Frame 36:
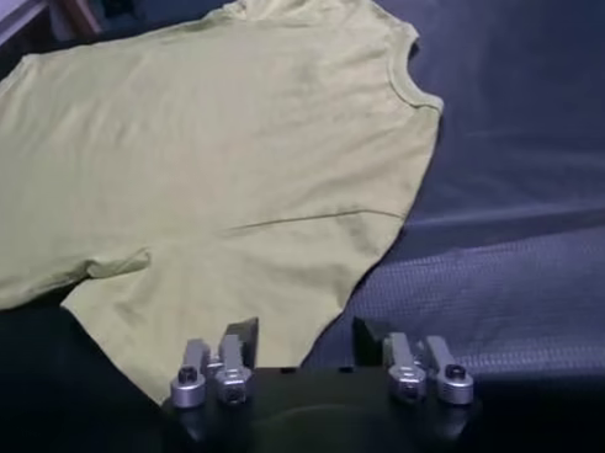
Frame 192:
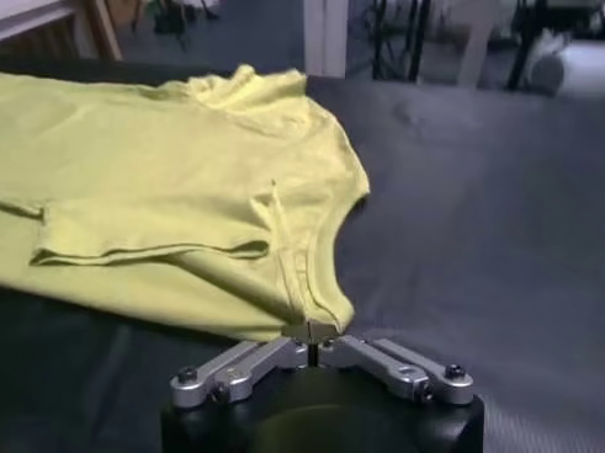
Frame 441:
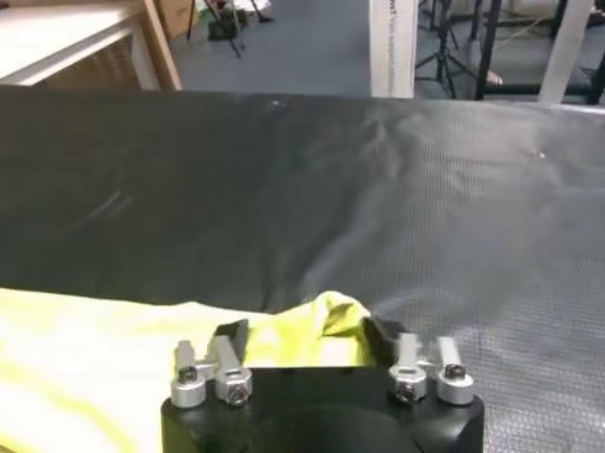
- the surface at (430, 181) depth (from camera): 34.3 centimetres
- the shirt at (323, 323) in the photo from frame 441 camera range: 24.6 centimetres
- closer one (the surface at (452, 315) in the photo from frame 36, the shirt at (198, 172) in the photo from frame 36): the surface at (452, 315) in the photo from frame 36
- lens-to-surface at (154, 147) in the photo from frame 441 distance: 44.2 centimetres
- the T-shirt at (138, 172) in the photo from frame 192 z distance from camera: 37.9 centimetres
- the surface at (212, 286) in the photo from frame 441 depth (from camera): 28.1 centimetres
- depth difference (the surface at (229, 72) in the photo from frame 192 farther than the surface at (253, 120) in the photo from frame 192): 12.1 centimetres
